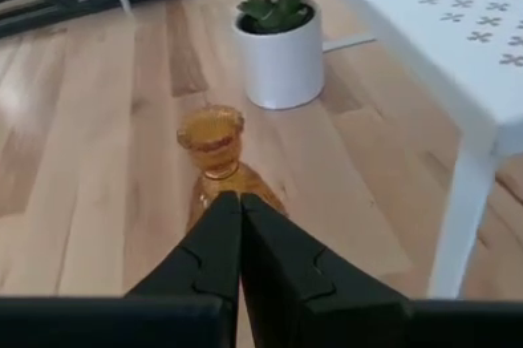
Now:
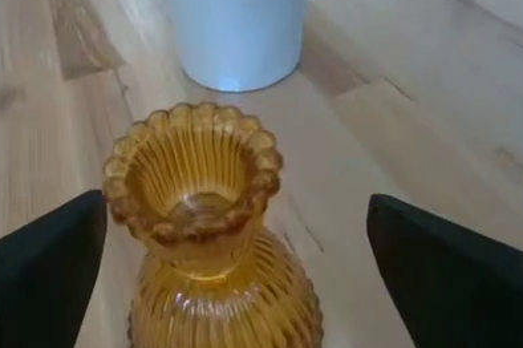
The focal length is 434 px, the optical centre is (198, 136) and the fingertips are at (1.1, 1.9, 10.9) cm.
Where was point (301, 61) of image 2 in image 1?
[322, 93]
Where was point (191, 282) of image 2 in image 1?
[208, 179]
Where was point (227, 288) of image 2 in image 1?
[227, 183]
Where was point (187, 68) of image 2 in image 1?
[248, 93]
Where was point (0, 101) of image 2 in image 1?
[134, 107]
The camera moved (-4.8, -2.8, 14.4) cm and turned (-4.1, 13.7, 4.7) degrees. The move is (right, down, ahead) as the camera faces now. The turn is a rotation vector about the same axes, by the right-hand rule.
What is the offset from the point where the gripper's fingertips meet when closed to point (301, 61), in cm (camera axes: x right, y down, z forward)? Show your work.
In image 1: (322, 93)
Lens distortion: small
Without the rotation = (322, 93) rotated by (4.1, -13.7, -4.7) degrees = (211, 58)
Shift in x = 211 - 301 = -90 px
Pixels from centre = 211 - 198 = 13 px
Depth = (focal length * move right - pixels from centre * move ahead) / shift = (434 * (-4.8) - 13 * 14.4) / (-90) = (-2083.2 - 187.2) / (-90) = -2270.4 / (-90) = 25.2 cm
Right of the camera = (x - centre x) * depth / focal length = (301 - 198) * 25.2 / 434 = 6.0 cm
Down from the camera = (y - centre y) * depth / focal length = (61 - 136) * 25.2 / 434 = -4.4 cm
From the fingertips = (right, down, depth) - fingertips = (6.0, -4.4, 25.2) - (1.1, 1.9, 10.9) = (4.9, -6.3, 14.3) cm
Would closing now pinch that exact spot? no
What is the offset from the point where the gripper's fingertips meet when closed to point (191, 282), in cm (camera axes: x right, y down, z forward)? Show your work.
In image 1: (208, 179)
Lens distortion: small
Without the rotation = (208, 179) rotated by (4.1, -13.7, -4.7) degrees = (105, 152)
Shift in y = 152 - 282 = -130 px
Pixels from centre = 152 - 136 = 16 px
Depth = (focal length * move down - pixels from centre * move ahead) / shift = (434 * (-2.8) - 16 * 14.4) / (-130) = (-1215.2 - 230.4) / (-130) = -1445.6 / (-130) = 11.1 cm
Right of the camera = (x - centre x) * depth / focal length = (191 - 198) * 11.1 / 434 = -0.2 cm
Down from the camera = (y - centre y) * depth / focal length = (282 - 136) * 11.1 / 434 = 3.7 cm
From the fingertips = (right, down, depth) - fingertips = (-0.2, 3.7, 11.1) - (1.1, 1.9, 10.9) = (-1.3, 1.8, 0.2) cm
Would closing now pinch that exact spot? no
